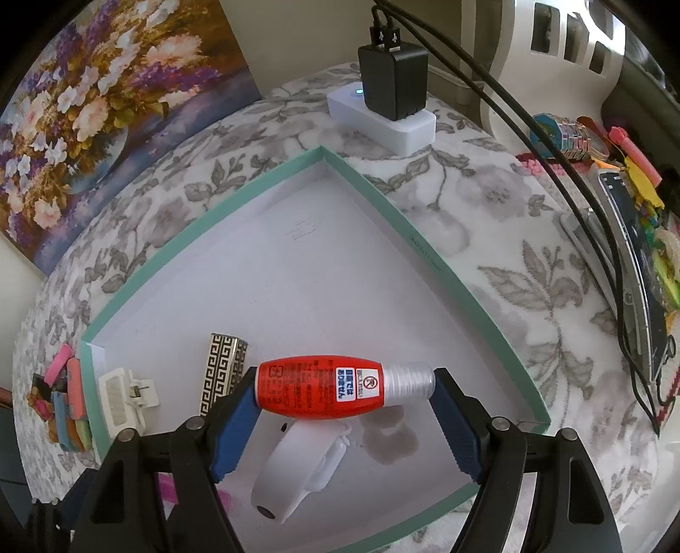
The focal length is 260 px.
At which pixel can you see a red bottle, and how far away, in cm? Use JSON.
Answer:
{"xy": [323, 391], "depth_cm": 9.8}

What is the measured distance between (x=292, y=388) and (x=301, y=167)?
15.6 cm

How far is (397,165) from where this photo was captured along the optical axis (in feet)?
0.639

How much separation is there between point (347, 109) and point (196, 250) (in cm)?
18.8

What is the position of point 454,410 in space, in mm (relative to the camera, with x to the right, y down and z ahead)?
(40, 40, 83)

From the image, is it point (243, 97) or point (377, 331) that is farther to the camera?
point (243, 97)

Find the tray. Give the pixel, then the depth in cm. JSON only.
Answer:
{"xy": [426, 256], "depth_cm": 13.8}

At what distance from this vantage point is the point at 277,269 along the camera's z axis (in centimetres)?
17.0

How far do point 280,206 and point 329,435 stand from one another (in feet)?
0.534

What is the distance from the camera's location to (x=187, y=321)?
0.552 ft

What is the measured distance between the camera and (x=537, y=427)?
0.095m

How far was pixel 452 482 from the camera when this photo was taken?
110 millimetres

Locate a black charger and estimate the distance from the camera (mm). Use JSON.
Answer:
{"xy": [393, 97], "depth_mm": 154}

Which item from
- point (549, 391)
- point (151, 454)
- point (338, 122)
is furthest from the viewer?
point (338, 122)

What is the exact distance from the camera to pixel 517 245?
15.5cm

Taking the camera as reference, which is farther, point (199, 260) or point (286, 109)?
point (286, 109)

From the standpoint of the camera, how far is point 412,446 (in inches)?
4.78

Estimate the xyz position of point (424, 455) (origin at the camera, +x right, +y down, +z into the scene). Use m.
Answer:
(0.043, 0.084, 0.119)

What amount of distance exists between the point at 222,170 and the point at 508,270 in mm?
275

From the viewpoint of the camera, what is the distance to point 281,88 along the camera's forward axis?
293 millimetres
